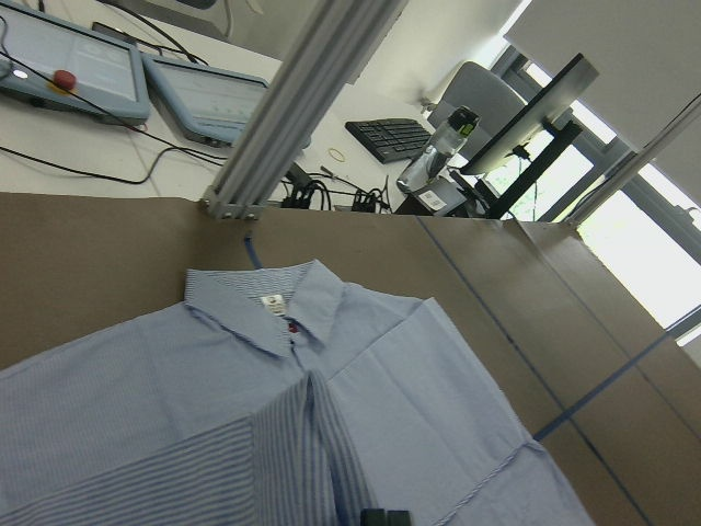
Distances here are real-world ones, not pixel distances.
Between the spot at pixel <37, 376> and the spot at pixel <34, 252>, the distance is twelve centimetres.
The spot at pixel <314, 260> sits fifty-nine centimetres from the camera.
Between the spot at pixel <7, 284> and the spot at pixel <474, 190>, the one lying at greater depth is the spot at pixel <474, 190>.
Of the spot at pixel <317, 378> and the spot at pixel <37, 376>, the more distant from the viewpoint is the spot at pixel <37, 376>.
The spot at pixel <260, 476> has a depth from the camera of twenty-three centimetres.
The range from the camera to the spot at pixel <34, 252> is forty-one centimetres.
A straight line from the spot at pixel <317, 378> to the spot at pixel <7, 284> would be twenty-eight centimetres long.
